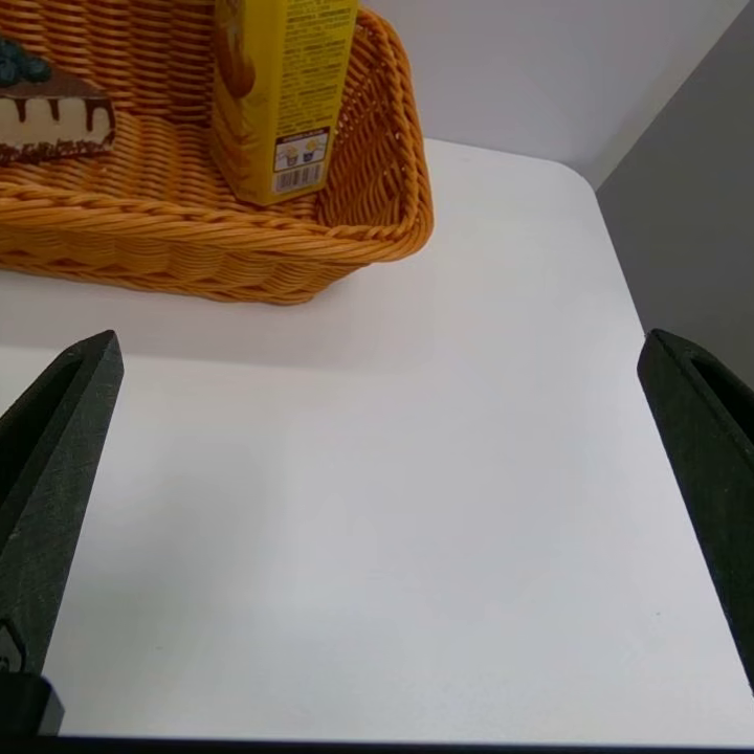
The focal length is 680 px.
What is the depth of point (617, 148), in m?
0.524
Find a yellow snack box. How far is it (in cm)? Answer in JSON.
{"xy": [279, 38], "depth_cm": 30.3}
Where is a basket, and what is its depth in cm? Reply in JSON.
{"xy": [126, 218], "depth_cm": 27.4}
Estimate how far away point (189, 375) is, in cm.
34.4
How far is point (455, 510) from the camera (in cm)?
34.2
